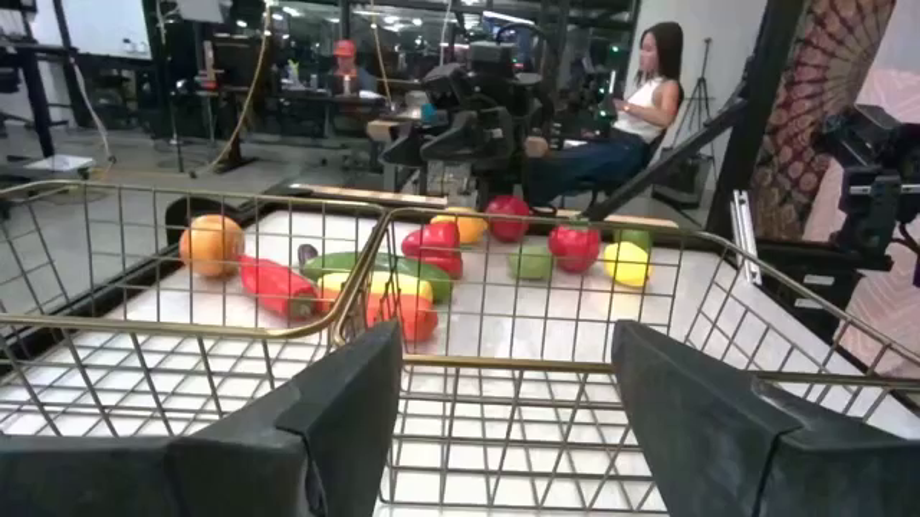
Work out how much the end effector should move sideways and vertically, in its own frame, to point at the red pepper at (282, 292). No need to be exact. The gripper should go 19 cm to the left and 13 cm down.
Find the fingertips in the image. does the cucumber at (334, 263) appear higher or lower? The cucumber at (334, 263) is higher in the image.
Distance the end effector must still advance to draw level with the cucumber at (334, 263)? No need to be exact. Roughly 39 cm ahead of the tips.
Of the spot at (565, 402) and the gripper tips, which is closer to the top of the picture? The gripper tips are nearer the top of the picture than the spot at (565, 402).
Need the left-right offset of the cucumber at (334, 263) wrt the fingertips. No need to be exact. About 16 cm to the left, I think.
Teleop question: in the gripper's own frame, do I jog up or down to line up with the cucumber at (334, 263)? For pointing at the cucumber at (334, 263), the required vertical shift in the gripper's frame is down.
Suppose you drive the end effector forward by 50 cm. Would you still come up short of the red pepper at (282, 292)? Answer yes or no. No
